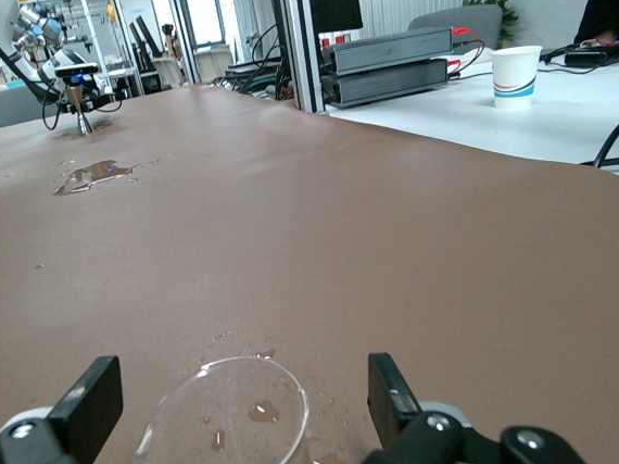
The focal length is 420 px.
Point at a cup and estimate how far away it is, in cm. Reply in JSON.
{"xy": [241, 413], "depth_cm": 20.1}
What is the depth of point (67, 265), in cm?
38.4
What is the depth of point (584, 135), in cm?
48.8
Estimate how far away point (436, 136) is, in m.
0.59
